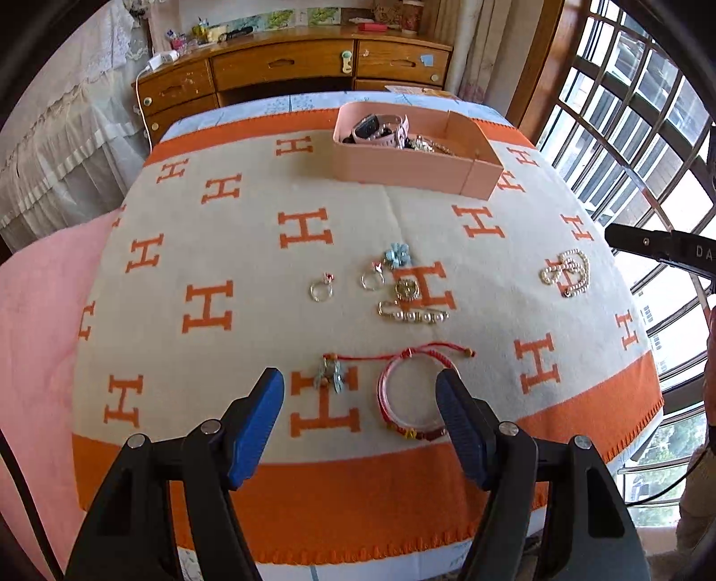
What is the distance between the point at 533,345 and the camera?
19.5cm

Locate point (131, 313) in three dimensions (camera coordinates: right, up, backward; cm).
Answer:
(-20.5, -0.9, -18.9)

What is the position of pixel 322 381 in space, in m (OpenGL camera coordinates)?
(-0.022, -0.051, -0.176)

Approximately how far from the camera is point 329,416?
0.168 m

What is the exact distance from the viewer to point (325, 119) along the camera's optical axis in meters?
0.335

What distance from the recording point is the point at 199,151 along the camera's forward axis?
11.74 inches

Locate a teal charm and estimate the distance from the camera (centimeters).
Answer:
[334, 376], 17.8 centimeters

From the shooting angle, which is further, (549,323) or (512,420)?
(549,323)

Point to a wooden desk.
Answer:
[287,67]

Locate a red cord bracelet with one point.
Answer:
(383, 399)

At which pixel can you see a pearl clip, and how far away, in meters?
(414,316), 0.198 meters

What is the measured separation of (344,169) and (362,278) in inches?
4.82

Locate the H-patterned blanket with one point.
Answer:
[251,250]

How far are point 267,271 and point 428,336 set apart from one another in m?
0.136

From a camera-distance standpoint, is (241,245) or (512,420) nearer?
(512,420)

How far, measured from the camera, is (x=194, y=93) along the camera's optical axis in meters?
0.639

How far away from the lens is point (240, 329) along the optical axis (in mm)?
191

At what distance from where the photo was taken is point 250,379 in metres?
0.175

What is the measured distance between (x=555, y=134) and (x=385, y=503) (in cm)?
108.3

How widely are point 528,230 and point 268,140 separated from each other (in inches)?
13.45

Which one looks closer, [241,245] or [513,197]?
[241,245]

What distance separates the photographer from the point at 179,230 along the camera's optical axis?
9.14 inches
